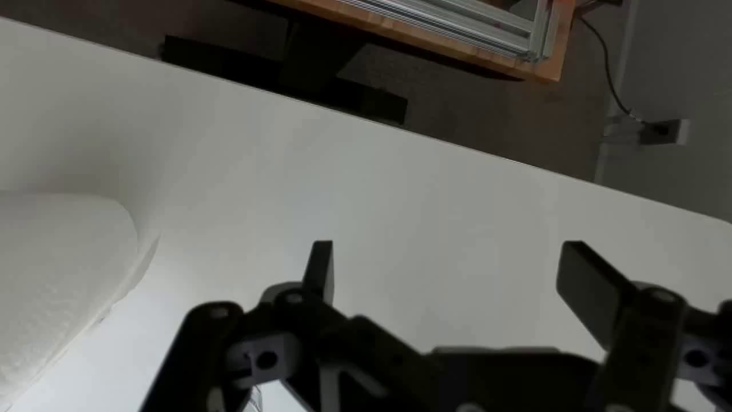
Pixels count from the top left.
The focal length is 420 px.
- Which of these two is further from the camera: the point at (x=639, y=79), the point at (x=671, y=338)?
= point at (x=639, y=79)
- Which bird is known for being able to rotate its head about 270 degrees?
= The owl
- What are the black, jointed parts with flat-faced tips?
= Your gripper's fingers
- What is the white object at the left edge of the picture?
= A roll of paper towels
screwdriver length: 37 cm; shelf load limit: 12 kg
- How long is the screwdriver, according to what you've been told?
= The screwdriver is 37 cm long.
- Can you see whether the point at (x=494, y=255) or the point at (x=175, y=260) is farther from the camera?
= point at (x=494, y=255)
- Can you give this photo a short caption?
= An open black gripper hovers over a white table with a white paper roll at one side.
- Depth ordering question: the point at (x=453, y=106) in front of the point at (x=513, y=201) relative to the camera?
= no
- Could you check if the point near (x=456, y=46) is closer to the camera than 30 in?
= yes
